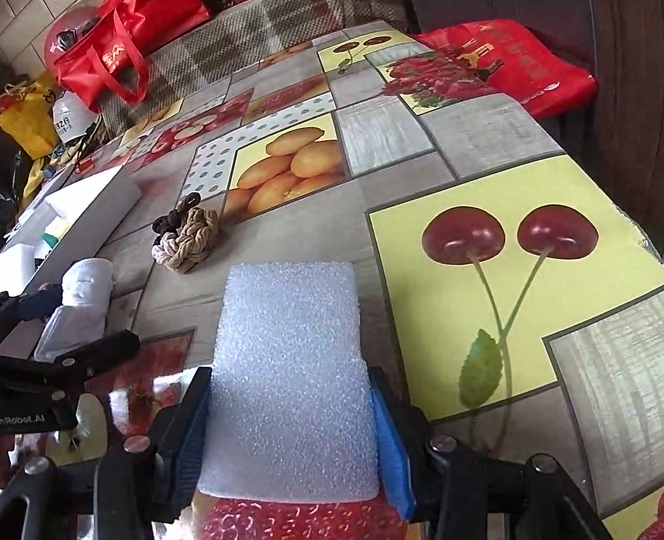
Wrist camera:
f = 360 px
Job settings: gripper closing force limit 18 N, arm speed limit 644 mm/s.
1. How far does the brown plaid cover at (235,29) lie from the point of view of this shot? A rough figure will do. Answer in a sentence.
That's 601 mm.
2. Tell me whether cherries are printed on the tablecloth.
Yes, cherries are printed on the tablecloth.
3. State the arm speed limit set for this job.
644 mm/s
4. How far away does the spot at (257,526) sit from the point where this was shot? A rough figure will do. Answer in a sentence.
It's 102 mm away.
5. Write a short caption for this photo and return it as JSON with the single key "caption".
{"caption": "A robot gripper holds a white foam block above a table covered with a fruit-patterned cloth."}
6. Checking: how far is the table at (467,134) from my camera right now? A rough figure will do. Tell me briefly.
About 208 mm from the camera.
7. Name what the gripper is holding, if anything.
A white foam block
